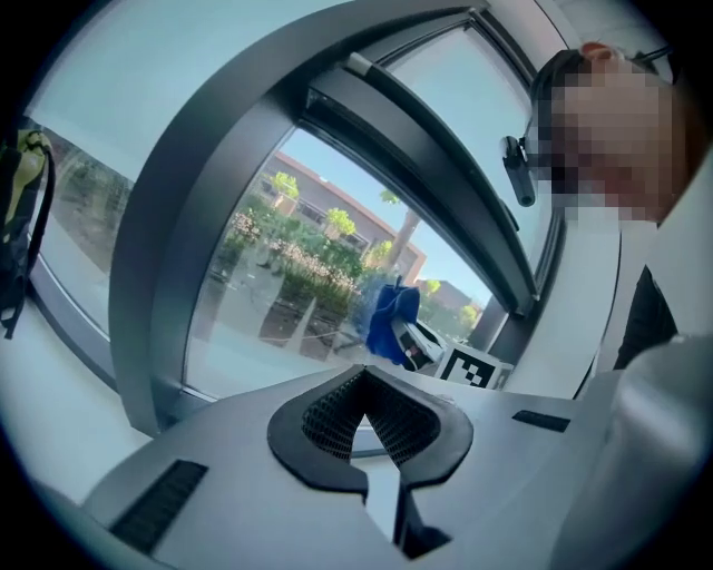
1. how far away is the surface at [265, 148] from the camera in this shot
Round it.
18 centimeters.
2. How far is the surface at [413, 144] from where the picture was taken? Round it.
20 centimeters.
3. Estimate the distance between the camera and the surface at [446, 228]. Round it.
33 centimeters.
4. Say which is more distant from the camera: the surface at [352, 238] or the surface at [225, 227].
The surface at [352, 238].
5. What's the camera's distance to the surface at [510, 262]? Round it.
35 centimeters.
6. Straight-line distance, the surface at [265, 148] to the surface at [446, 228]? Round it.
36 centimeters.
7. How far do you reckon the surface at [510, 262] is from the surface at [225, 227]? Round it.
60 centimeters.
